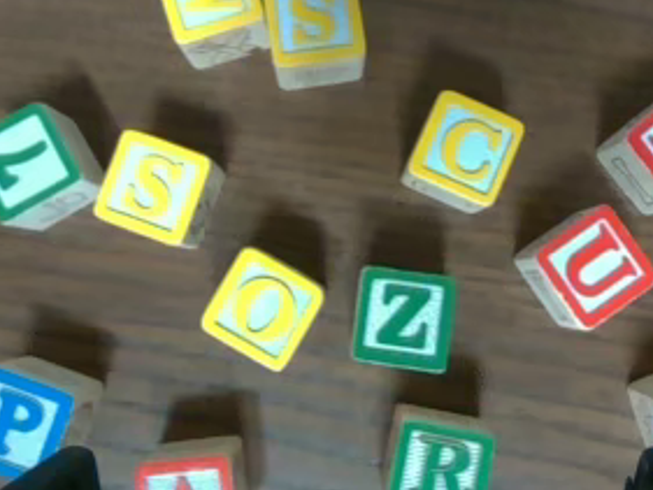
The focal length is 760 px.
The yellow cube at (268, 298) is how far from the camera (centimeters)? Just the number.
23.5
The blue-lettered cube at (36, 402) is how far from the camera (centimeters)? Just the number.
23.1
How wide is the yellow cube at (268, 298), for grasping purposes (centimeters)? Just the number.
3.0
